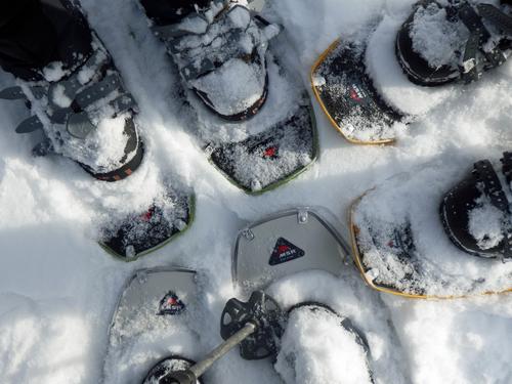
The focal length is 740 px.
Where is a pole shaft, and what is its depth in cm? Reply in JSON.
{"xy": [222, 349], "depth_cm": 121.6}
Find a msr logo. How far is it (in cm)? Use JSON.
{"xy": [285, 252], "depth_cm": 137.9}
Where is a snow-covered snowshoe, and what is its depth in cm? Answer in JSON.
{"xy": [286, 248], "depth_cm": 137.8}
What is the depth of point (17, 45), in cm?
117.0
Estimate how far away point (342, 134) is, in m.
1.351
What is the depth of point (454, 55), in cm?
123.6
